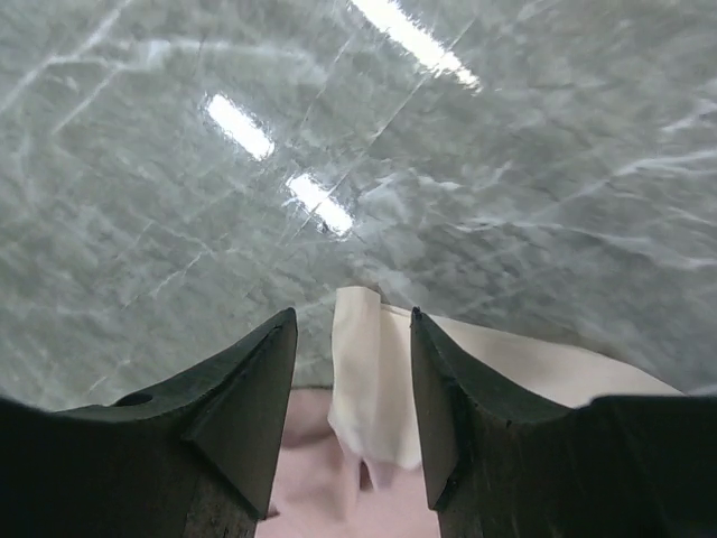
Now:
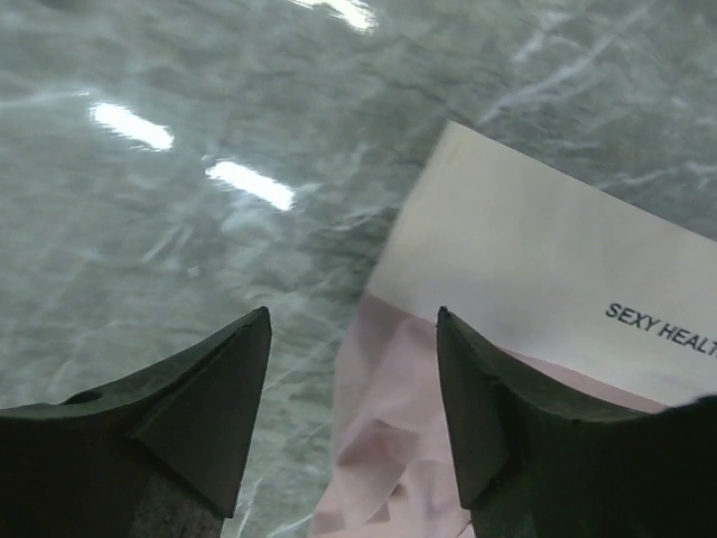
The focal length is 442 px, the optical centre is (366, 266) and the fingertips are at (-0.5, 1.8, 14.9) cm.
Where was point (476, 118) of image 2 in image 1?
[613, 169]
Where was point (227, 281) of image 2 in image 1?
[346, 245]
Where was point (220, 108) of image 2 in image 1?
[400, 98]
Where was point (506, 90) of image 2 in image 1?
[648, 154]
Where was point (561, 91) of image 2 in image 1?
[696, 168]
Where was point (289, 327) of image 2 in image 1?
[387, 302]
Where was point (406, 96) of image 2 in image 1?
[559, 134]
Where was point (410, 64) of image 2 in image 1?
[572, 109]
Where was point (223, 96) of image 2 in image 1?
[405, 90]
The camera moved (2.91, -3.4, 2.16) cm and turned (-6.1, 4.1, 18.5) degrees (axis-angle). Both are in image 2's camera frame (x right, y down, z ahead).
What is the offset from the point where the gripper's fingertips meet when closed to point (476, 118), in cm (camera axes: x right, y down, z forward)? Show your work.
Same point in image 1: (613, 169)
Lens distortion: small
Corrected for the turn = (613, 169) rotated by (6.1, -4.1, -18.5) degrees = (531, 54)
Disparity in y = 54 - 118 = -64 px
Pixels from centre = 54 - 266 = -212 px
Depth = (focal length · move down - pixels from centre · move ahead) / disparity = (442 · (-3.4) - (-212) · 2.16) / (-64) = (-1502.8 - (-457.92)) / (-64) = -1044.88 / (-64) = 16.3 cm
Right of the camera = (x - centre x) · depth / focal length = (476 - 366) · 16.3 / 442 = 4.1 cm
Down from the camera = (y - centre y) · depth / focal length = (118 - 266) · 16.3 / 442 = -5.5 cm
From the fingertips = (right, down, depth) - fingertips = (4.1, -5.5, 16.3) - (-0.5, 1.8, 14.9) = (4.6, -7.3, 1.4) cm
Would closing now pinch that exact spot? no
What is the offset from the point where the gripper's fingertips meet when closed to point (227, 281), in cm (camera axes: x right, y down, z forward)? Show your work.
Same point in image 1: (346, 245)
Lens distortion: small
Corrected for the turn = (346, 245) rotated by (6.1, -4.1, -18.5) degrees = (301, 211)
Disparity in x = 301 - 227 = 74 px
Pixels from centre = 301 - 366 = -65 px
Depth = (focal length · move right - pixels from centre · move ahead) / disparity = (442 · 2.91 - (-65) · 2.16) / 74 = (1286.22 - (-140.4)) / 74 = 1426.62 / 74 = 19.3 cm
Right of the camera = (x - centre x) · depth / focal length = (227 - 366) · 19.3 / 442 = -6.1 cm
Down from the camera = (y - centre y) · depth / focal length = (281 - 266) · 19.3 / 442 = 0.7 cm
From the fingertips = (right, down, depth) - fingertips = (-6.1, 0.7, 19.3) - (-0.5, 1.8, 14.9) = (-5.6, -1.1, 4.4) cm
Would closing now pinch that exact spot? no
